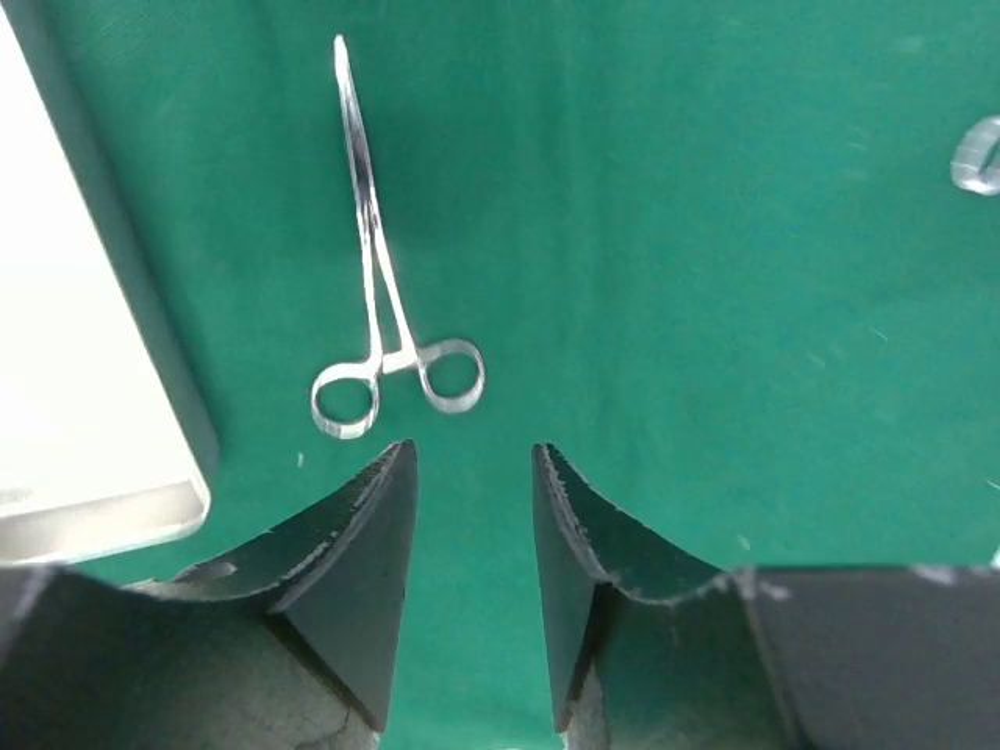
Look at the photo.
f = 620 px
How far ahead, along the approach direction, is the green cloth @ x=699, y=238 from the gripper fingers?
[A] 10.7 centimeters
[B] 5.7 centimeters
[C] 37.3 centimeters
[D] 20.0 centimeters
A
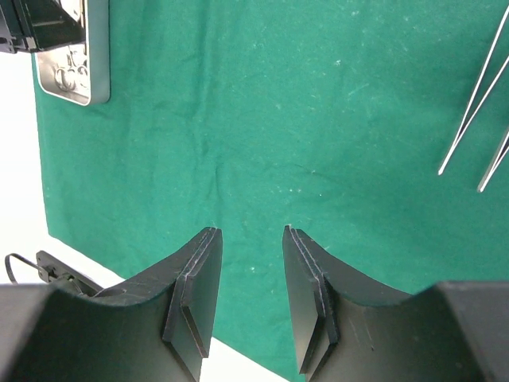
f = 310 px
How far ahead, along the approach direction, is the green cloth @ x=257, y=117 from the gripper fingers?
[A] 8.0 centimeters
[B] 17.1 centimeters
B
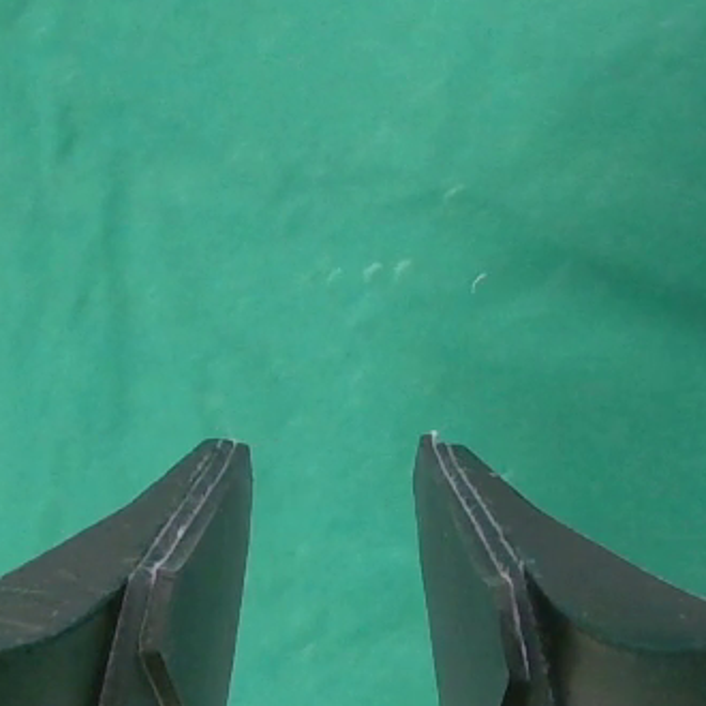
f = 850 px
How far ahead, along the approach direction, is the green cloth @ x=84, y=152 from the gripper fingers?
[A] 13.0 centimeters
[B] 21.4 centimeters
A
